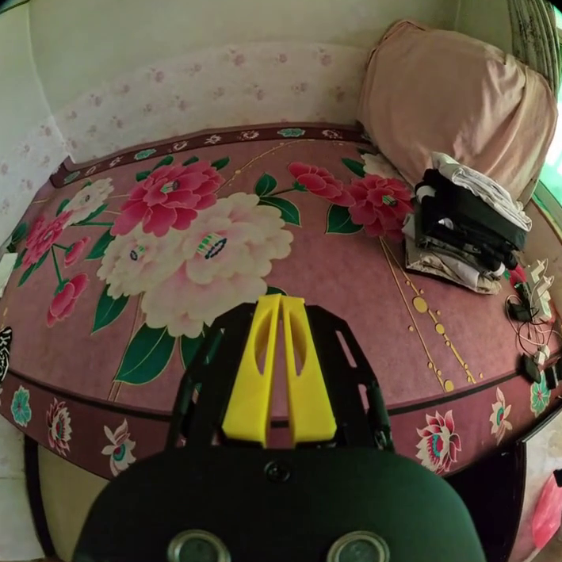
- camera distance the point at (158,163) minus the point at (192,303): 0.55 metres
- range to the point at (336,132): 1.32 metres
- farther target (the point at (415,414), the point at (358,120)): The point at (358,120)
